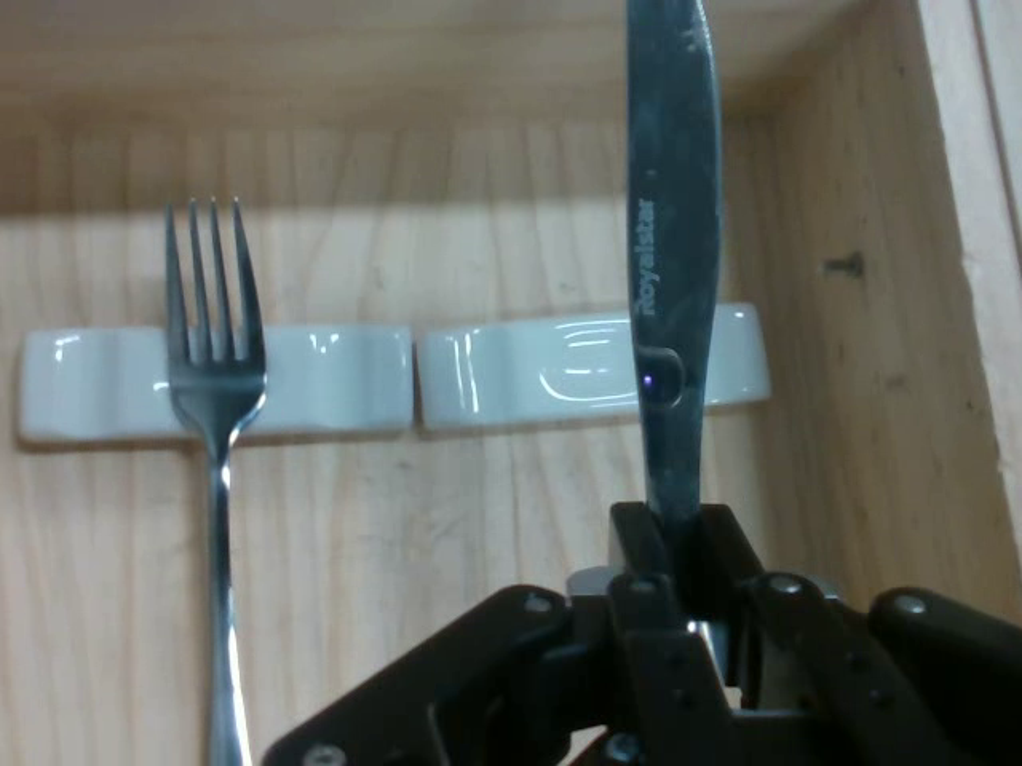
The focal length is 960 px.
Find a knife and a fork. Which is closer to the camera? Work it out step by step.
Knife: pixel (676, 208), depth ~ 16.3 cm
Fork: pixel (217, 374), depth ~ 29.1 cm
Depths: 16.3 < 29.1
Answer: knife
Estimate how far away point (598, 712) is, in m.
0.14
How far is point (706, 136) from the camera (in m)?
0.16
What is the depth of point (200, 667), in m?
0.29
